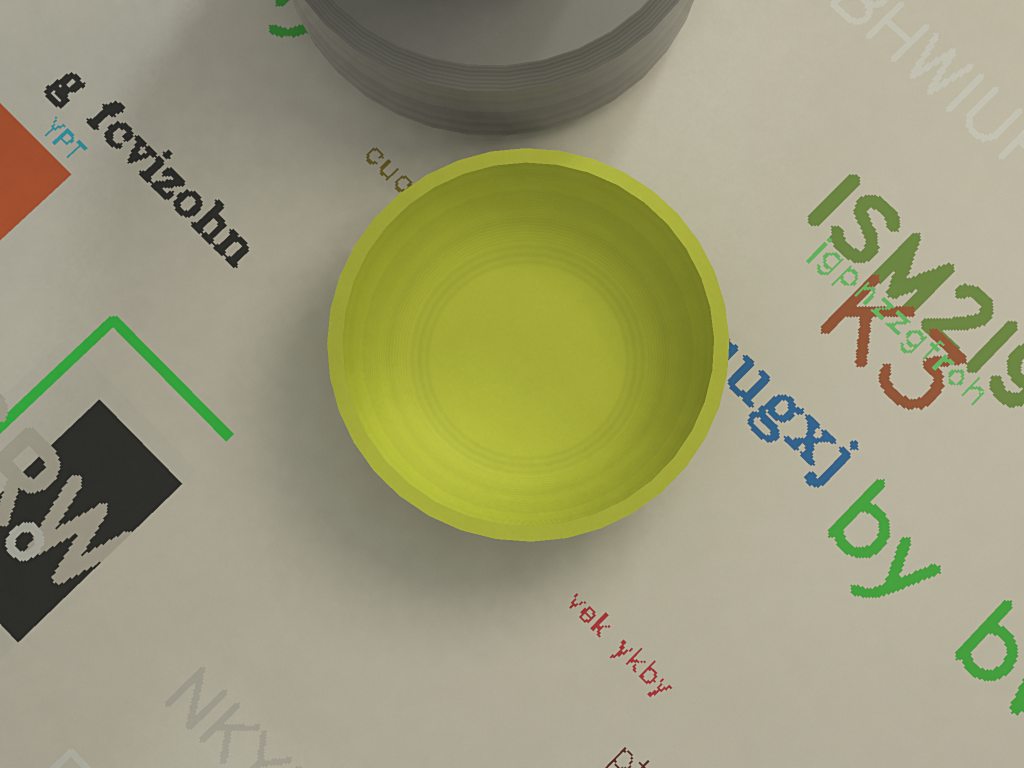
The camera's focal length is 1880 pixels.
**So how far is the bowl @ 528,344 from the surface at 638,407 in cm? A rough figure will do. Digits only.**
3

**From this vantage point, how far off is the surface at 638,407 in cm? A rough figure will do. Digits only.**
38

**Say the depth of the surface at 173,124. I need it in cm. A rough figure will do. Digits only.**
40

**Where along the depth axis is the surface at 602,471, counting from the camera in cm? A rough figure will do. Digits only.**
38

**In this picture, how far from the camera is the bowl @ 528,344 in cm? A rough figure will do. Digits only.**
39

**i need the depth for the surface at 487,170
I need it in cm. A rough figure will do. Digits only.**
38

**How far into the scene is the surface at 123,561, counting from the camera in cm? A rough figure will do. Digits only.**
38

